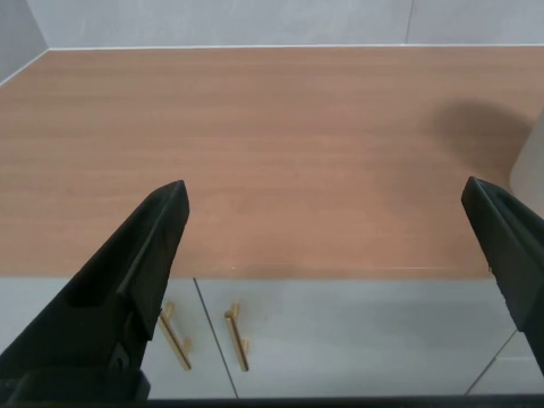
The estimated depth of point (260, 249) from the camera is 38.9 cm.
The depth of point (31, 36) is 80.8 cm.
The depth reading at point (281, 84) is 67.5 cm.
